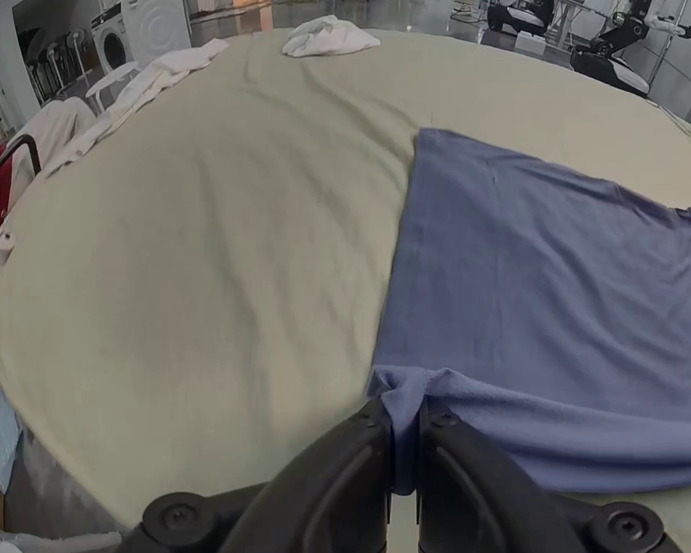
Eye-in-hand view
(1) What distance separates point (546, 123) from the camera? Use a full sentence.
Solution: The photo places point (546, 123) at a depth of 392 mm.
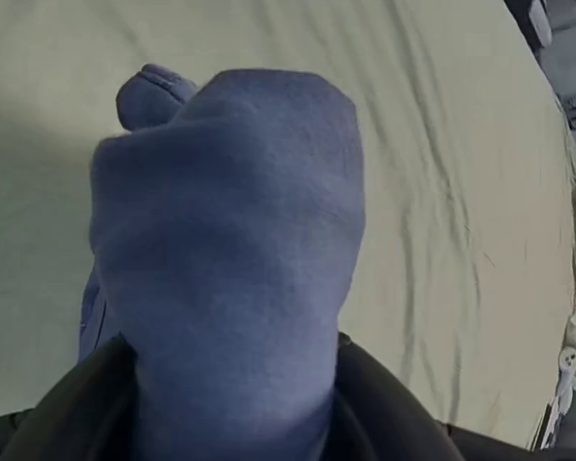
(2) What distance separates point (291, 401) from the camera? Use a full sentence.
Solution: The photo places point (291, 401) at a depth of 72 mm.
